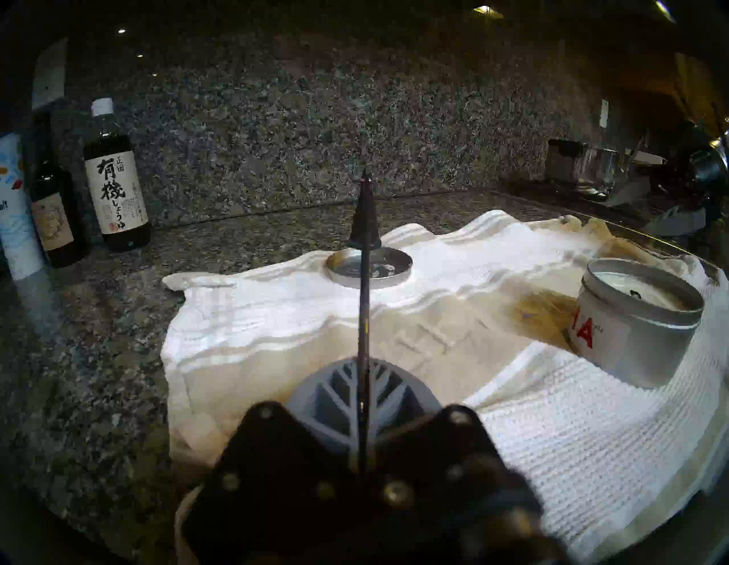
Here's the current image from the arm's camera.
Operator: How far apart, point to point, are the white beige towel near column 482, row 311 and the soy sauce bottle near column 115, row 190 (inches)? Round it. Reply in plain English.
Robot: approx 17 in
